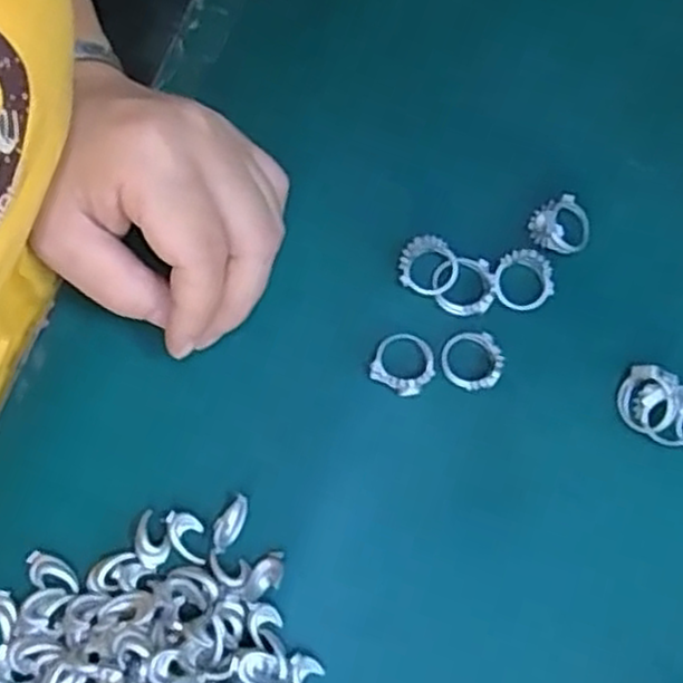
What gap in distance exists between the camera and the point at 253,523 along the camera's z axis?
0.294 m

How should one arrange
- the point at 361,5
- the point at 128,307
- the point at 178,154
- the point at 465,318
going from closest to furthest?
the point at 178,154 < the point at 128,307 < the point at 465,318 < the point at 361,5

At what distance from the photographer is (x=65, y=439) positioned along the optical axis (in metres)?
0.295

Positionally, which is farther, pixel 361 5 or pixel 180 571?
pixel 361 5

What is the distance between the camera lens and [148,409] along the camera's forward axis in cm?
29.8

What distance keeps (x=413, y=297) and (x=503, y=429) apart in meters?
0.059

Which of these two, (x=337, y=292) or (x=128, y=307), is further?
(x=337, y=292)

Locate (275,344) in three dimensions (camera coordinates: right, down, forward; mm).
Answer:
(-25, 1, 308)

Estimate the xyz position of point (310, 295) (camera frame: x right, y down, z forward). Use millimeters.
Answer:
(-12, -18, 313)

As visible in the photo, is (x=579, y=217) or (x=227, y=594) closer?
(x=227, y=594)

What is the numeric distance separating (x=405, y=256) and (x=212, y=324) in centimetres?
7.9

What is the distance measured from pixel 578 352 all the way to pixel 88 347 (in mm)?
182

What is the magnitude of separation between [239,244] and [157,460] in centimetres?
8.5

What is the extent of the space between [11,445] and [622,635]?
228 millimetres

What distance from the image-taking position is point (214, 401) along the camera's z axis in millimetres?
301

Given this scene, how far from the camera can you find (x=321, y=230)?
0.319 m

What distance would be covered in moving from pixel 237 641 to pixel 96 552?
5.8cm

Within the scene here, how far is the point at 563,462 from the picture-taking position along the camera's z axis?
308mm

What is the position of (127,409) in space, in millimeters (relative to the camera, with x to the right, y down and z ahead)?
(-78, 25, 297)

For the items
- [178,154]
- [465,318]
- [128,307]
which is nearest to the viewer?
[178,154]

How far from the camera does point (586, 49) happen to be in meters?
0.342

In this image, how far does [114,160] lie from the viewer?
25.1 centimetres

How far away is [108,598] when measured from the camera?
0.282m
